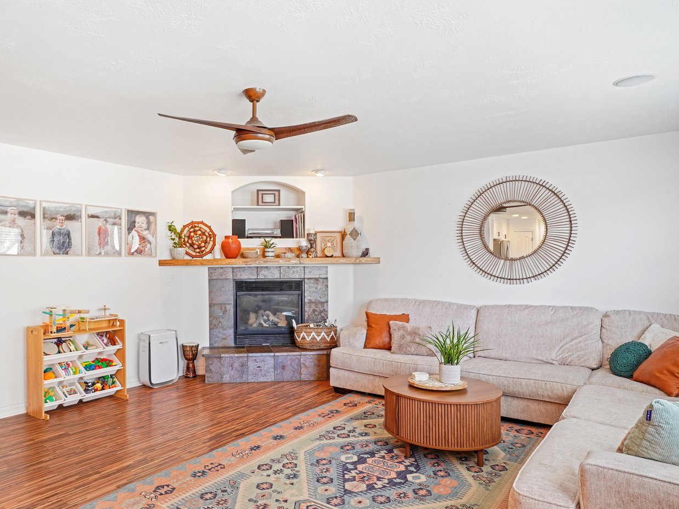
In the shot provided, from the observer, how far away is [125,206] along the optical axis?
4.96 meters

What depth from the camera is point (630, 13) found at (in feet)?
8.06

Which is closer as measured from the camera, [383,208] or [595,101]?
[595,101]

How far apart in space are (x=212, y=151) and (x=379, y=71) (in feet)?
7.21

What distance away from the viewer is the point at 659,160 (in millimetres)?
4737

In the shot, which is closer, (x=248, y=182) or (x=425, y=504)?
(x=425, y=504)

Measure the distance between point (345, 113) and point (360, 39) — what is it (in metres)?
1.14

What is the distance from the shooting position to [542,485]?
2101mm

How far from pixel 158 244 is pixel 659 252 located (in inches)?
193

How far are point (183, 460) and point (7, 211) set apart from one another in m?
2.74

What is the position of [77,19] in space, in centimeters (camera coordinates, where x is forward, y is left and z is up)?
(203, 118, 105)

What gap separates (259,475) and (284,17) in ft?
8.44

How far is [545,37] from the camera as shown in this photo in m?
2.65

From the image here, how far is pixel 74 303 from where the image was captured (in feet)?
14.4

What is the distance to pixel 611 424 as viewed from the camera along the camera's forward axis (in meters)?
3.02

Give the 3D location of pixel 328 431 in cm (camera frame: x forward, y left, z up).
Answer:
(381, 11, -141)

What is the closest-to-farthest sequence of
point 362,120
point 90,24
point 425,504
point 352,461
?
point 90,24, point 425,504, point 352,461, point 362,120

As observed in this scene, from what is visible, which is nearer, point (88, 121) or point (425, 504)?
point (425, 504)

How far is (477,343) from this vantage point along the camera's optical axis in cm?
506

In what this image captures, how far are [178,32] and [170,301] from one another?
381 cm

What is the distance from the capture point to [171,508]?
2451 millimetres

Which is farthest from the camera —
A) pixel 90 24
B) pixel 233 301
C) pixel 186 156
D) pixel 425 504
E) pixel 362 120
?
pixel 233 301

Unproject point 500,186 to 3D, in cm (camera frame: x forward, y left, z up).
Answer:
(536, -160, 69)
